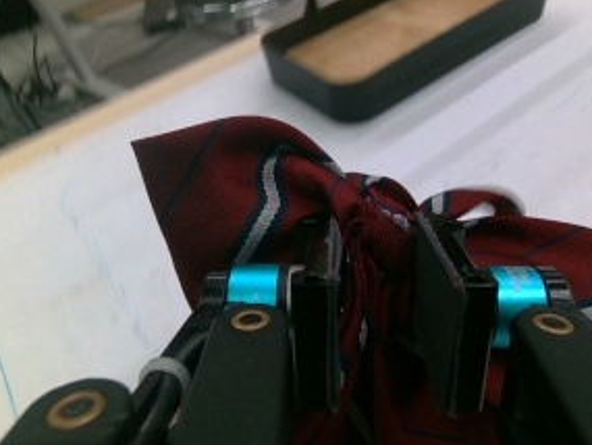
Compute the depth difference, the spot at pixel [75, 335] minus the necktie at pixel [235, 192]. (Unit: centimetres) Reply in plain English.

Depth difference is 9.6 centimetres.

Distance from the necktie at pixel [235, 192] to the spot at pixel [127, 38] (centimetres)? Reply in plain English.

Estimated: 227.5 centimetres.

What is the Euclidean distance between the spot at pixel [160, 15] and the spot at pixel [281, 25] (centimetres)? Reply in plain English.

~206.3 centimetres

